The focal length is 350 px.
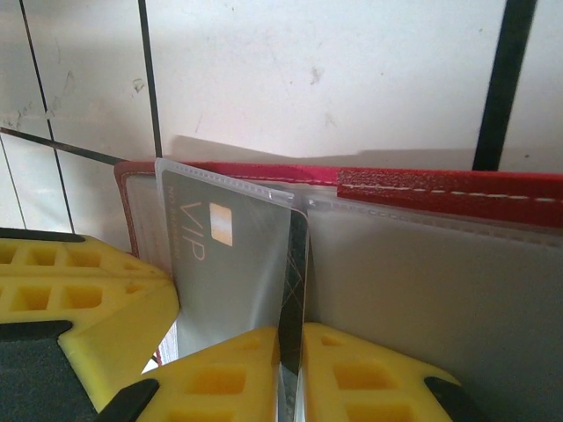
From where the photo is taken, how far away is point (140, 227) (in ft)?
0.440

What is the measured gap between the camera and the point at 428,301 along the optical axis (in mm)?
66

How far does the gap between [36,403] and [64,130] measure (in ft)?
0.419

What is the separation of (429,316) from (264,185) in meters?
0.048

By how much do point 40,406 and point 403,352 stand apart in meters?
0.091

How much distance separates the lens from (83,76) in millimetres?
141

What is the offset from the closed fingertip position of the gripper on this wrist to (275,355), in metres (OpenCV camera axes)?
(-0.003, -0.001, -0.011)

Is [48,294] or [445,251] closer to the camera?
[445,251]

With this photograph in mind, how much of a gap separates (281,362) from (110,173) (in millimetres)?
110

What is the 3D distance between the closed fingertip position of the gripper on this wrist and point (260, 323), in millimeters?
9

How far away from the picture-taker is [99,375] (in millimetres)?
92

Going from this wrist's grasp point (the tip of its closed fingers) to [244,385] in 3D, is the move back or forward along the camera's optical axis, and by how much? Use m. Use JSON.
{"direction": "back", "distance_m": 0.031}

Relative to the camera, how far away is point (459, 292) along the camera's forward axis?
0.202 ft

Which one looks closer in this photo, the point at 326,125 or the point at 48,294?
the point at 326,125

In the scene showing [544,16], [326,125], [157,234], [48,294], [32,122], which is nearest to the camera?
[544,16]

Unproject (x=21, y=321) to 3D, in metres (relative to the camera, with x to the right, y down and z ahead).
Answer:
(-0.064, 0.026, 0.084)

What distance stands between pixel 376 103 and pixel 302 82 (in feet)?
0.060

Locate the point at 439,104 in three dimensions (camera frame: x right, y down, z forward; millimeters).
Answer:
(28, -19, 61)

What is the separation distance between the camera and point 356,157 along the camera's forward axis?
7.4 cm

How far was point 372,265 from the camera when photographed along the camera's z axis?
7.1 centimetres

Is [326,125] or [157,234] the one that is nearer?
[326,125]

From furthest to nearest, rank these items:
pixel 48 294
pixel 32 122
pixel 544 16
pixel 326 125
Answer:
pixel 32 122 > pixel 48 294 > pixel 326 125 > pixel 544 16

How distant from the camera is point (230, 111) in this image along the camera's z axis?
0.093 meters

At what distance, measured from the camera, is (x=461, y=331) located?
0.209 ft

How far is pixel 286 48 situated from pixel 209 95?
0.096 feet

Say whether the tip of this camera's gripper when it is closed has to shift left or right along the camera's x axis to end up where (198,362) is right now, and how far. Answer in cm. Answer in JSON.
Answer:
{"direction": "left", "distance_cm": 1.9}

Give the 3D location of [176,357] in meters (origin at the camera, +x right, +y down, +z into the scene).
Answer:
(-0.042, 0.057, 0.139)
